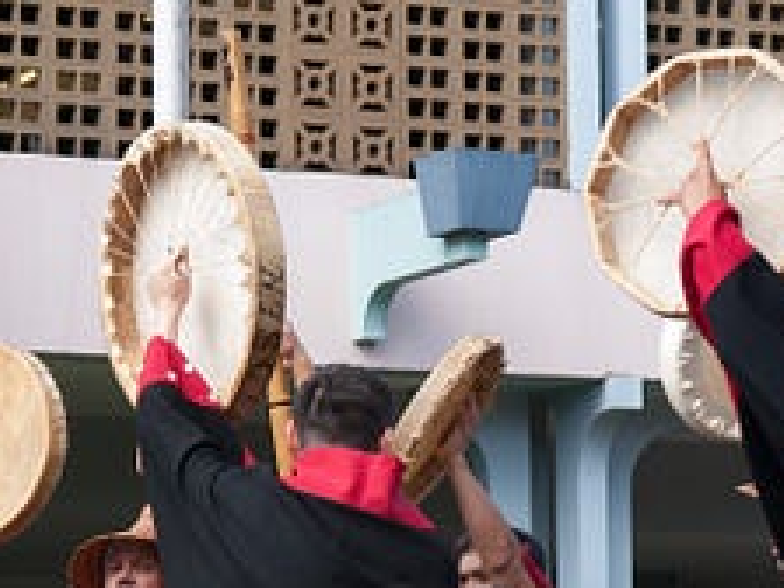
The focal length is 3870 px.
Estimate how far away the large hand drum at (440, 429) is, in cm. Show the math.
Edge pixels: (499, 340), (406, 495)
Actual size ≈ 37.5 cm
Size in pixels = √((499 - 406)² + (495 - 340)²) = 181 px
Depth = focal length · actual size / size in pixels = 3870 · 37.5 / 181 = 801.8 cm
